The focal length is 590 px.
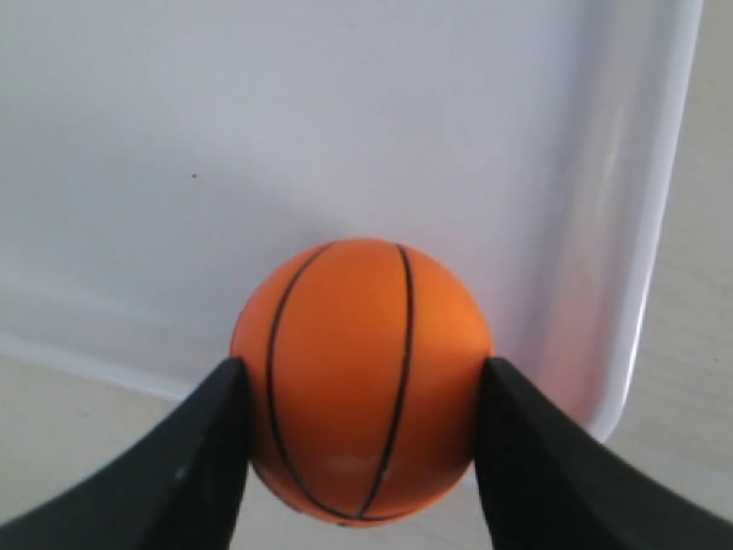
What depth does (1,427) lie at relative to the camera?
0.671 feet

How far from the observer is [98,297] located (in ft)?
0.609

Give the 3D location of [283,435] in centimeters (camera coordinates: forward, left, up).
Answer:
(10.8, 1.5, -2.9)

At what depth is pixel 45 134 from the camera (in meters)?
0.185

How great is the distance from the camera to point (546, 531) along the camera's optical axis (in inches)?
3.25

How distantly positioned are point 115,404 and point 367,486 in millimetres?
114

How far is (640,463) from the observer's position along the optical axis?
0.147 meters

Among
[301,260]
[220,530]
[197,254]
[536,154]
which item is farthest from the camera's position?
[197,254]

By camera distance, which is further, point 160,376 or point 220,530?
point 160,376

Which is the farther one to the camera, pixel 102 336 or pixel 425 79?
pixel 102 336

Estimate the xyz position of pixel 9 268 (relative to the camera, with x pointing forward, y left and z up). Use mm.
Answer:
(195, 115, 2)

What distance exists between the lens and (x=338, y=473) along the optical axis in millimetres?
107

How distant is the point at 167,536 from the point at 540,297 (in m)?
0.103

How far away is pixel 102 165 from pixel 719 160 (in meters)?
0.166

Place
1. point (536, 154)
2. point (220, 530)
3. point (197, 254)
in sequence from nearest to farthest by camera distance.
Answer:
point (220, 530)
point (536, 154)
point (197, 254)

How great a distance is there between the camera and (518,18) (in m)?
0.141

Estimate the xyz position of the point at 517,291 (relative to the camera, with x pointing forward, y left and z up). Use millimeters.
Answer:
(149, -37, -4)

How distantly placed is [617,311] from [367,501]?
72 mm

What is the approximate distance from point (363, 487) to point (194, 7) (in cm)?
13.5

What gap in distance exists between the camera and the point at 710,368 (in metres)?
0.140

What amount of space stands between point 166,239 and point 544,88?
0.371 feet

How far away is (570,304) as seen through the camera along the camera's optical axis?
5.65 inches

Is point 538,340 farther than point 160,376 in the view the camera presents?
No
